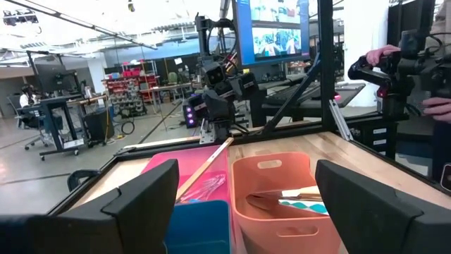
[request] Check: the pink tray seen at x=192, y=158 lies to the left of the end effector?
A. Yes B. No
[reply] A
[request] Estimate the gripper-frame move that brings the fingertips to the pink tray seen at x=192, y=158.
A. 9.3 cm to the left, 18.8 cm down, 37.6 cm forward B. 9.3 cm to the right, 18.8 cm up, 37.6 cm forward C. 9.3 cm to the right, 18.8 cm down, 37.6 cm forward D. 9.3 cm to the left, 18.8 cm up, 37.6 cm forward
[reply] A
